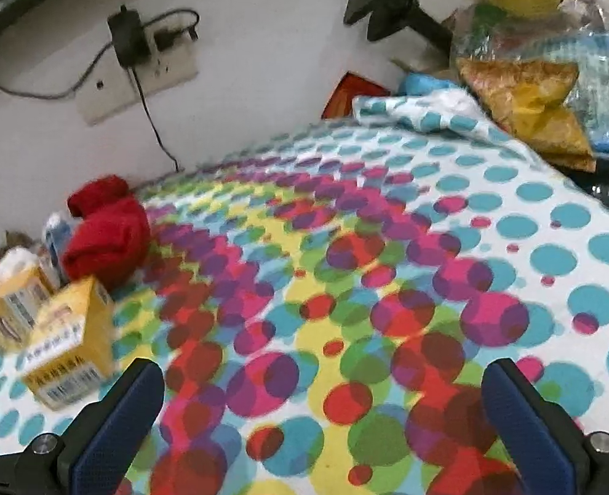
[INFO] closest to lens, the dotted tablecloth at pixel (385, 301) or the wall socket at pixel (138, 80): The dotted tablecloth.
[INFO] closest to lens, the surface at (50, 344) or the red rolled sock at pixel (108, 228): The surface at (50, 344).
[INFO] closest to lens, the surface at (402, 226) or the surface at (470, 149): The surface at (402, 226).
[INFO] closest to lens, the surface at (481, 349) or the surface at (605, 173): The surface at (481, 349).
